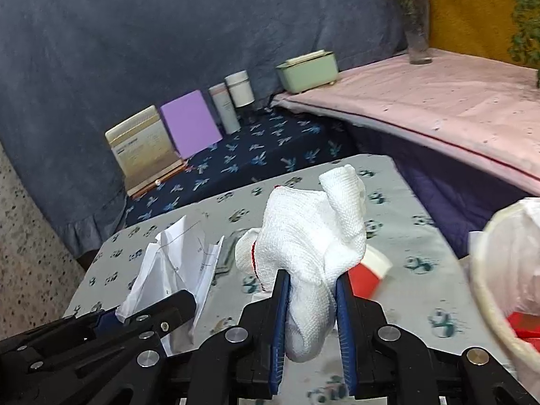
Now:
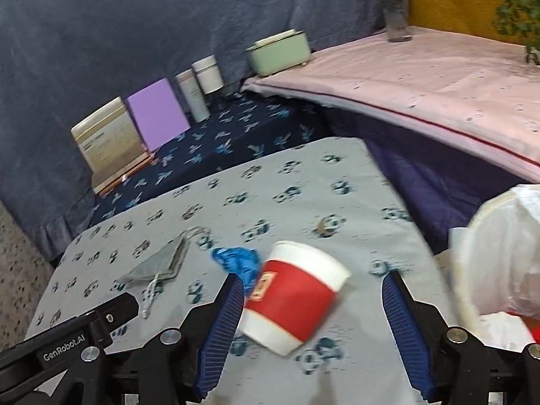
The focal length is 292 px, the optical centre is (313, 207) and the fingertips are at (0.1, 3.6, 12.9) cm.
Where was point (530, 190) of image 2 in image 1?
[535, 202]
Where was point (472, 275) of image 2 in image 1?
[487, 273]
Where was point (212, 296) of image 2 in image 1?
[268, 289]
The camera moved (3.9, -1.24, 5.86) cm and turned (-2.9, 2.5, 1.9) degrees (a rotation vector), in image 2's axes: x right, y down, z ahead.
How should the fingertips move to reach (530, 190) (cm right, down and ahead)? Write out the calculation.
Same point in image 1: (535, 202)
Lens distortion: too large to triangulate
Estimated depth ≈ 25.1 cm
Right of the camera ≈ 23.5 cm
Down from the camera ≈ -1.8 cm
Offset = (right, down, depth) - fingertips = (23.5, -1.8, 25.1) - (0.1, 3.6, 12.9) = (23.4, -5.4, 12.2) cm
Between the fingers? no
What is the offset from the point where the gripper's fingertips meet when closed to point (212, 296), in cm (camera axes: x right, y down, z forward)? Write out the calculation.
Same point in image 1: (268, 289)
Lens distortion: too large to triangulate
Estimated depth ≈ 28.5 cm
Right of the camera ≈ -10.6 cm
Down from the camera ≈ 9.4 cm
Offset = (right, down, depth) - fingertips = (-10.6, 9.4, 28.5) - (0.1, 3.6, 12.9) = (-10.7, 5.8, 15.6) cm
Between the fingers? no
